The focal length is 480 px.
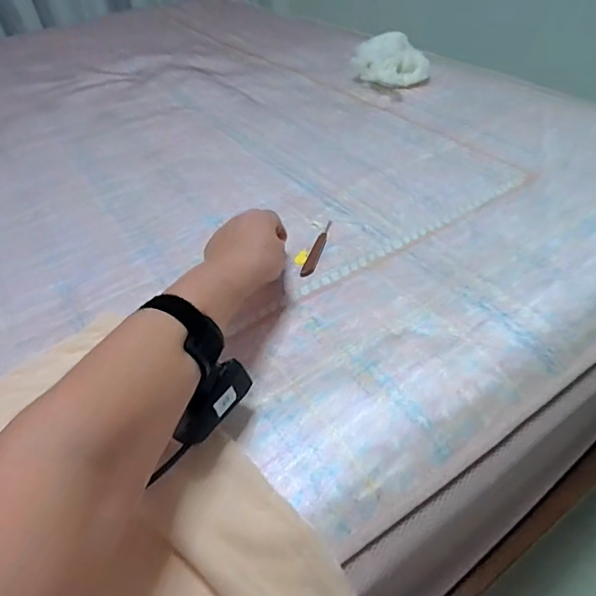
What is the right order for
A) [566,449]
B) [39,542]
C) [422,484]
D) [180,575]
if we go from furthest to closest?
[566,449] > [422,484] > [180,575] > [39,542]

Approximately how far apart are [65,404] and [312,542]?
20.0 centimetres

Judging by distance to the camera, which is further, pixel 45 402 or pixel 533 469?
pixel 533 469

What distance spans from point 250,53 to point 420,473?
1140 mm

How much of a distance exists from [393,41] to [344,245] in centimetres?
56.7

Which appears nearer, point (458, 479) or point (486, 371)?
point (458, 479)

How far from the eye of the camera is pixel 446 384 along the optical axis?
43.4cm

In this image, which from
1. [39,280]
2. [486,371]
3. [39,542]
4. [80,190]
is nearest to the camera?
[39,542]

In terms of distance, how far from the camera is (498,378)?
1.443ft

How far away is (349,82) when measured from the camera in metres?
0.976

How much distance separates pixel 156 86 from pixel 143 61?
201 mm

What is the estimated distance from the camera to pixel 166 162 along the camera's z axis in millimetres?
787

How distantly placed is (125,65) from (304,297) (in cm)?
100.2

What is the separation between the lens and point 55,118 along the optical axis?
1.006 meters

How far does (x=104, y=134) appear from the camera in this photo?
0.903 m

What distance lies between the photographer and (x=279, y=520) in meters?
0.342

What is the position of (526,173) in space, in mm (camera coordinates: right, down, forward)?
(320, -174, 670)

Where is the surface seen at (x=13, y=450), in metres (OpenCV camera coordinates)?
(-0.135, 0.072, 0.228)

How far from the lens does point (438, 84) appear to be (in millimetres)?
921

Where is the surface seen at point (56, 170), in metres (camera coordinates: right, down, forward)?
(-0.412, -0.217, 0.819)

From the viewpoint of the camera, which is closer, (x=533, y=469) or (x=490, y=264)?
(x=533, y=469)

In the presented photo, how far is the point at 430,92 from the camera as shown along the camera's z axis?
0.898 meters

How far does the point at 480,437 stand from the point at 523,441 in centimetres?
4.7
